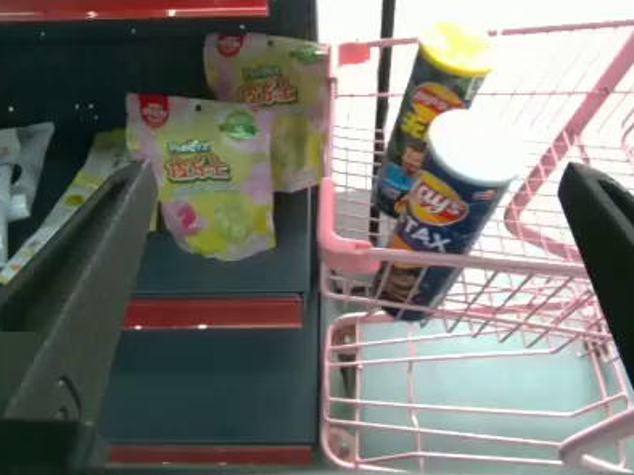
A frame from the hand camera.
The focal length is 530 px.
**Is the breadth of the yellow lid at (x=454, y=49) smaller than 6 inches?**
Yes

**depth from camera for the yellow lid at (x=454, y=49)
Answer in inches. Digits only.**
17.4

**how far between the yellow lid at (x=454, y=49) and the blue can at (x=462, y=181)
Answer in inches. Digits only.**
5.7

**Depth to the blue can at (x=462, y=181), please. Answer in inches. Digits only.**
13.9

